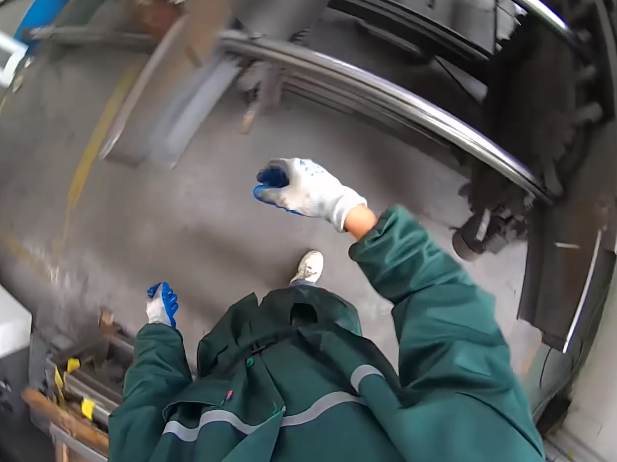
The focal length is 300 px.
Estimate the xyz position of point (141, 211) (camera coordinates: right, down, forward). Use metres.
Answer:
(-0.791, -0.096, 1.267)

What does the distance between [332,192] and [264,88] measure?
1.857 feet

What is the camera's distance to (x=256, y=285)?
1348mm

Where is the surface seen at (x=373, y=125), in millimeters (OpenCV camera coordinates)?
(288, -465, 1241)

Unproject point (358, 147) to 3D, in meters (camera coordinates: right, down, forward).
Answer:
(0.228, -0.373, 1.303)

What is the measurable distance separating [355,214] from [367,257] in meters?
0.06

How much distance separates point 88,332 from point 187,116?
1.37 metres

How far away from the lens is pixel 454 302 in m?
0.32

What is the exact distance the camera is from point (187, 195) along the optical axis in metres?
1.30

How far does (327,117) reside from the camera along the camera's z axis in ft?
4.21

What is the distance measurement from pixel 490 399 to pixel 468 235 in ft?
3.54

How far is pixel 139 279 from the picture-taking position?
128.7 cm

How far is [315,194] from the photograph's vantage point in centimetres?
38.6

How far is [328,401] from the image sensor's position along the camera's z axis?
269 mm

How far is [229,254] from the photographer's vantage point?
1.32m

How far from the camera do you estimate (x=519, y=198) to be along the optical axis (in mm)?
727

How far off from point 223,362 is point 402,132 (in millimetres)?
1122

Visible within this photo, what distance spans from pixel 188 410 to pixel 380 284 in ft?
0.99
